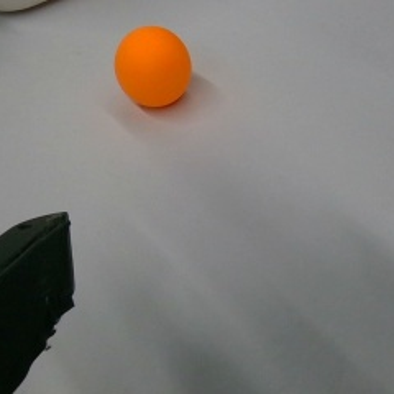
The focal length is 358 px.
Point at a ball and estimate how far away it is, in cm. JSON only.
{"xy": [153, 67], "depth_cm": 17.4}
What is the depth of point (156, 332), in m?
0.130
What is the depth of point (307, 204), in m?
0.157
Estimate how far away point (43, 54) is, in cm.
23.7
